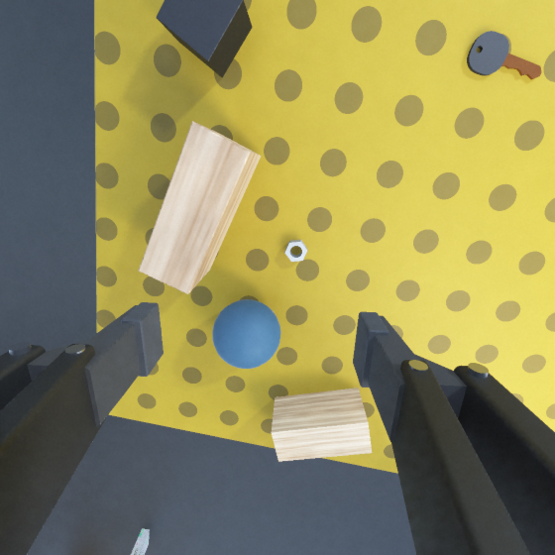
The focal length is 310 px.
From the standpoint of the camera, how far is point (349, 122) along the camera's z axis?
228 mm

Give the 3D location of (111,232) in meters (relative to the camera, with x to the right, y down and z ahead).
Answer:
(-0.143, -0.039, 0.267)

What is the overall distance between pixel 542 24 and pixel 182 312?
0.339m

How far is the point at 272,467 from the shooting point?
1511 millimetres

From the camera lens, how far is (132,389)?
1.059ft

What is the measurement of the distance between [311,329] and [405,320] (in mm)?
84

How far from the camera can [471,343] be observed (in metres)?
0.280

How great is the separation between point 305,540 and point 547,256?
6.645 ft

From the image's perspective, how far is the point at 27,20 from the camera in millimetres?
957

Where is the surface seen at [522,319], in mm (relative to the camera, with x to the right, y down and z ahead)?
(214, 37, 270)

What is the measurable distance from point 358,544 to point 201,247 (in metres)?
2.108

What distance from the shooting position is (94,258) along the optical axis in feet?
3.955

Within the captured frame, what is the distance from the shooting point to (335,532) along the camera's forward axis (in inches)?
64.46

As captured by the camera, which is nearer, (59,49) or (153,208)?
(153,208)

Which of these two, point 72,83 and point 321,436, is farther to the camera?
point 72,83

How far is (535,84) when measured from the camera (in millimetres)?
213

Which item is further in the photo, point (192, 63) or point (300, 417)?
point (300, 417)
